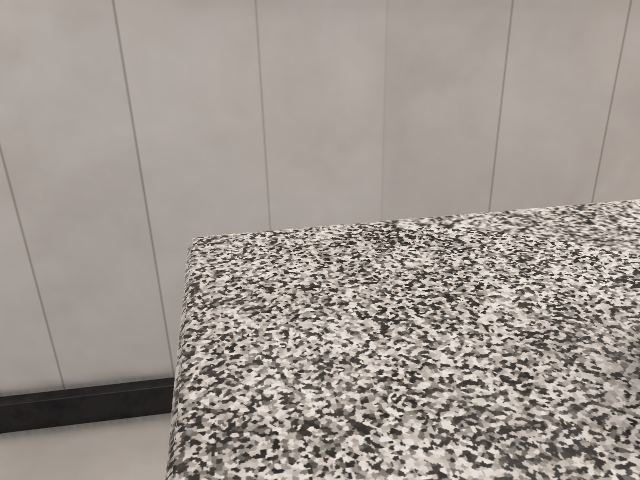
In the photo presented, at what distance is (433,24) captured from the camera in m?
1.400

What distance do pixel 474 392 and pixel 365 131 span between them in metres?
1.080

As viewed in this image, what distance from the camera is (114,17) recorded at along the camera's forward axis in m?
1.291

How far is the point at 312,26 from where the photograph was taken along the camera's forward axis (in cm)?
136.1

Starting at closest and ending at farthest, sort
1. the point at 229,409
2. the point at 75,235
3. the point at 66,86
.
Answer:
the point at 229,409 → the point at 66,86 → the point at 75,235

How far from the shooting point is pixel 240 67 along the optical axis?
1376 millimetres

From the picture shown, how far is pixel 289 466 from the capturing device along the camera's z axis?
418mm

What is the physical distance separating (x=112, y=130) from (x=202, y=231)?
327mm

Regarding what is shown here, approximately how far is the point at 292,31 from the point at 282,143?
0.261m

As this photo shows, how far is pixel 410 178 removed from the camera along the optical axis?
61.53 inches

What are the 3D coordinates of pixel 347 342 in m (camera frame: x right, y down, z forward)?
(0.025, 0.093, 0.545)

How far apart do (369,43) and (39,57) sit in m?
0.729

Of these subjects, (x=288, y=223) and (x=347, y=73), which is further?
(x=288, y=223)

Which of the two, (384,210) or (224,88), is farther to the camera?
(384,210)

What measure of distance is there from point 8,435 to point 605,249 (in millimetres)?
1623

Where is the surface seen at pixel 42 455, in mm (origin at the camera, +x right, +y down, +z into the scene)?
(-735, 571, 1598)

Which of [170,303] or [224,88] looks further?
[170,303]

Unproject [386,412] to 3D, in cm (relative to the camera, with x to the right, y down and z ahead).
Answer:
(5.1, 13.2, 46.3)

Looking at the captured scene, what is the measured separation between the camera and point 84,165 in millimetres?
1420

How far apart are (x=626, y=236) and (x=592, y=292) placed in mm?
155

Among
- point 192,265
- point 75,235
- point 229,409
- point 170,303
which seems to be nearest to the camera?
point 229,409

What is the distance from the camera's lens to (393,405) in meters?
0.470

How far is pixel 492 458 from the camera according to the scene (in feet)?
1.379
